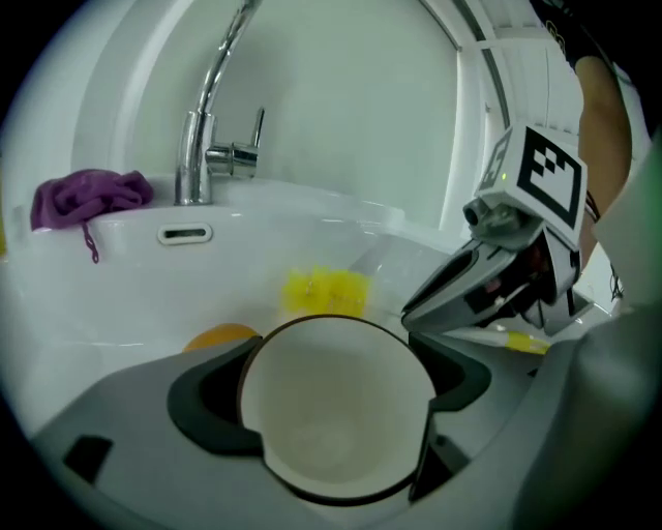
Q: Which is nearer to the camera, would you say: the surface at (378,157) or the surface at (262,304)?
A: surface at (262,304)
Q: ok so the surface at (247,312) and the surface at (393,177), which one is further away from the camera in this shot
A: surface at (393,177)
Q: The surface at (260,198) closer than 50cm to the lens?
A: yep
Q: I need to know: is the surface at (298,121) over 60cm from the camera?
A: nope
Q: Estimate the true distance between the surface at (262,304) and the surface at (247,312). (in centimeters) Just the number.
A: 1.9
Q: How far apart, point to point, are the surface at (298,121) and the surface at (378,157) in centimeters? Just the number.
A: 28.4
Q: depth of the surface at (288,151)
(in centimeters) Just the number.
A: 33.1
